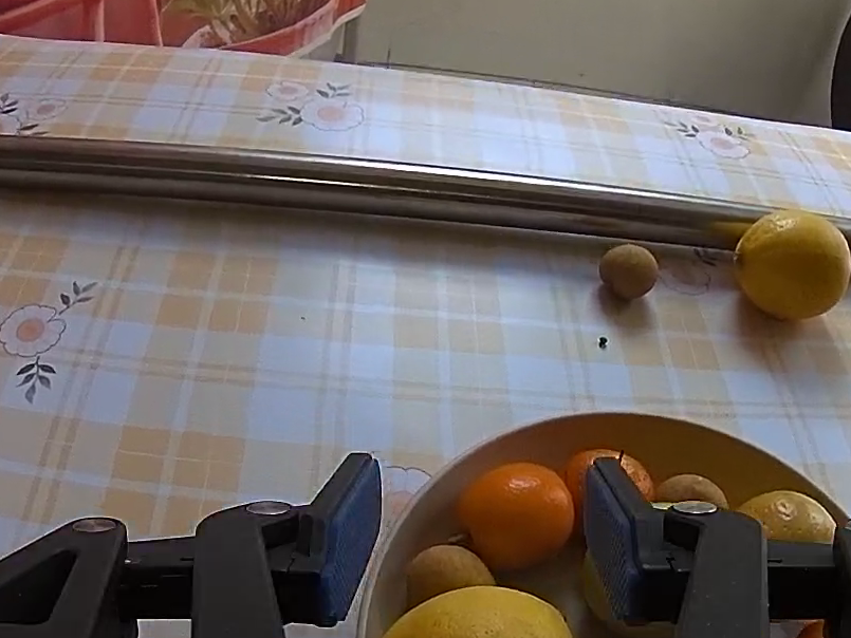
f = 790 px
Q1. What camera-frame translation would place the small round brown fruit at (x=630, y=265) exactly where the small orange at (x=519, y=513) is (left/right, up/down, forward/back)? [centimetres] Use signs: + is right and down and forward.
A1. (-6.0, 8.4, -13.1)

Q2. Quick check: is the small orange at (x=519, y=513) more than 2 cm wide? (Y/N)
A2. Y

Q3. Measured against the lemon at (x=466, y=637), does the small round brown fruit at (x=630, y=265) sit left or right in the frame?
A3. right

